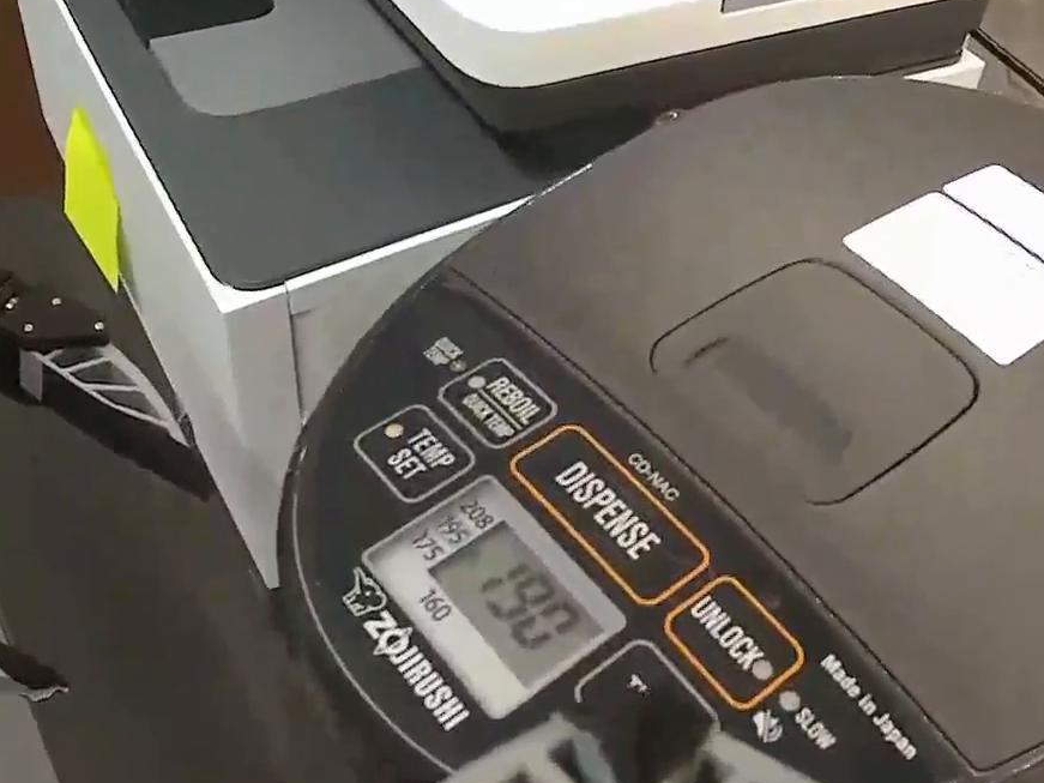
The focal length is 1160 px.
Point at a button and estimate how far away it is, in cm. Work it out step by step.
Position in the image: (592, 495)
Edge pixels: (537, 441), (682, 586)
Size in the image = sqrt((682 - 537)^2 + (586 - 441)^2) = 205 px
Actual size ≈ 4.3 cm
Depth = focal length * actual size / size in the image = 1160 * 4.3 / 205 = 24.3 cm
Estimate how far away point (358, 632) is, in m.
0.213
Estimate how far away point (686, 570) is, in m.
0.223
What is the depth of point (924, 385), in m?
0.260
